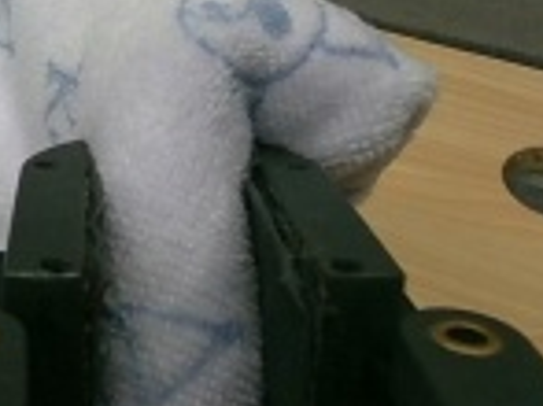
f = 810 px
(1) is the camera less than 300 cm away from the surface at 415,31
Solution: Yep
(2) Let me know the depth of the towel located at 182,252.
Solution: 9.0 cm
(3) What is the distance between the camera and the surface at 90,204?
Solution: 8.9 cm
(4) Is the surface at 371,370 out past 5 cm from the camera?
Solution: Yep
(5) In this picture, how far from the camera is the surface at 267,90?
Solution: 9.9 cm
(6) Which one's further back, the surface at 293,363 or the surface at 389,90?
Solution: The surface at 389,90
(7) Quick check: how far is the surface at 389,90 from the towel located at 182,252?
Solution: 3.4 cm
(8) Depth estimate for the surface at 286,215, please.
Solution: 8.7 cm
